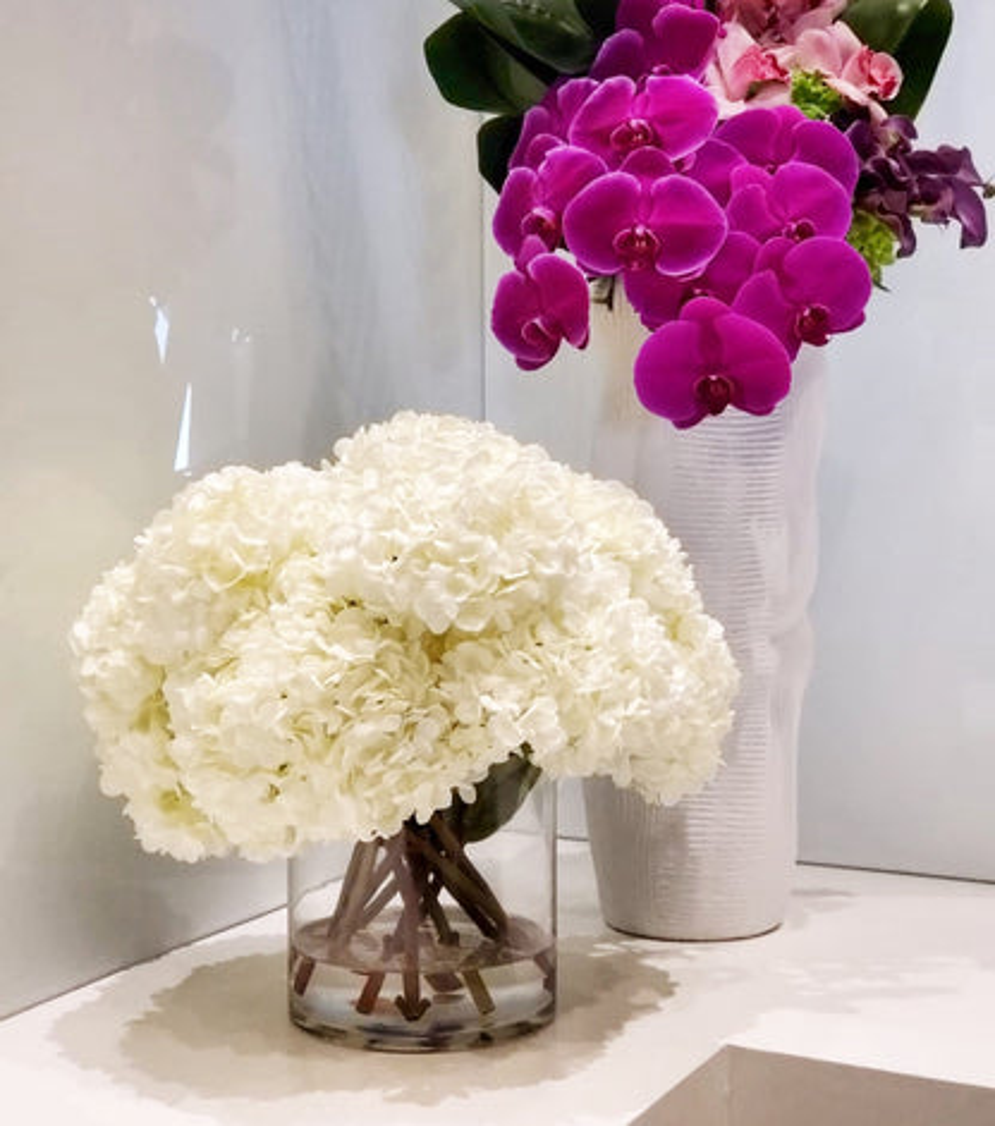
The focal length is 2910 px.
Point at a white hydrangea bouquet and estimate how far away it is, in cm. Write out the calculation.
Pixel: (393, 649)
Endpoints: (82, 682), (718, 625)
Span in pixels = √((718 − 82)² + (682 − 625)²) = 639 px
True span ≈ 35.5 cm
Depth = focal length × true span ÷ span in pixels = 2910 × 35.5 ÷ 639 = 161.7 cm
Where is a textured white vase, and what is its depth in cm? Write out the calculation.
Pixel: (766, 634)
Endpoints: (632, 314), (709, 935)
Span in pixels = √((709 − 632)² + (935 − 314)²) = 626 px
True span ≈ 41.5 cm
Depth = focal length × true span ÷ span in pixels = 2910 × 41.5 ÷ 626 = 192.9 cm
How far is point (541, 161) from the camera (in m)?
1.807
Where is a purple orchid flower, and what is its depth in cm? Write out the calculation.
Pixel: (644, 221)
Endpoints: (563, 221), (725, 223)
Span in pixels = √((725 − 563)² + (223 − 221)²) = 162 px
True span ≈ 9.7 cm
Depth = focal length × true span ÷ span in pixels = 2910 × 9.7 ÷ 162 = 174.2 cm
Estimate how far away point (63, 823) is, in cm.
178.6
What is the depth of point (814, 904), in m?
2.032
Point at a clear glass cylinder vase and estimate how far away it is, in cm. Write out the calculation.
Pixel: (429, 931)
Endpoints: (290, 1005), (553, 864)
Span in pixels = √((553 − 290)² + (1005 − 864)²) = 298 px
True span ≈ 17.5 cm
Depth = focal length × true span ÷ span in pixels = 2910 × 17.5 ÷ 298 = 170.9 cm
